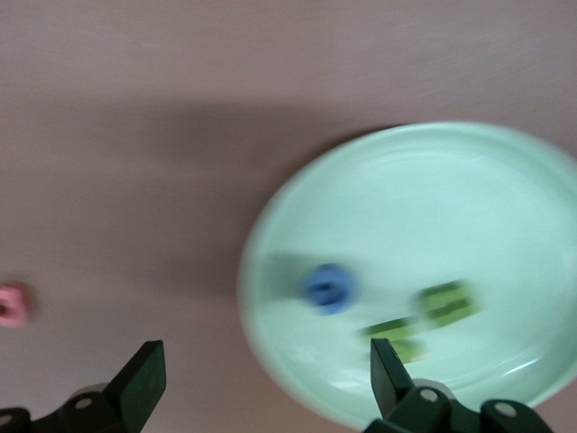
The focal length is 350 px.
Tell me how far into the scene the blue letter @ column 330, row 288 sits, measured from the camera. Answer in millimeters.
216 mm
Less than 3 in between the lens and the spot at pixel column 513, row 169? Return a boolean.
False
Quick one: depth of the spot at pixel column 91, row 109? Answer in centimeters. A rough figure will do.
21 cm
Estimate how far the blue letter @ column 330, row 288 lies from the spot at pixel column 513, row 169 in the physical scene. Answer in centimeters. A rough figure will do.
12 cm
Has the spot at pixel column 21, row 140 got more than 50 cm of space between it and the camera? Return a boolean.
False
